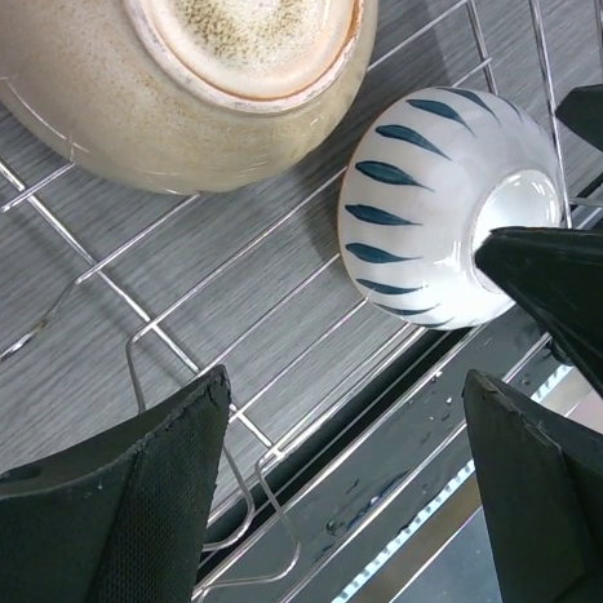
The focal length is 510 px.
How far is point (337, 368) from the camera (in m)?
0.292
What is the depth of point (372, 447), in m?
0.333
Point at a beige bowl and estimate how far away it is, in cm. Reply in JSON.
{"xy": [164, 96], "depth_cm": 11.7}
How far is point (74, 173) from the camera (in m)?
0.184
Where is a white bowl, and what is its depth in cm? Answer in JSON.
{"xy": [455, 164], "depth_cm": 19.3}
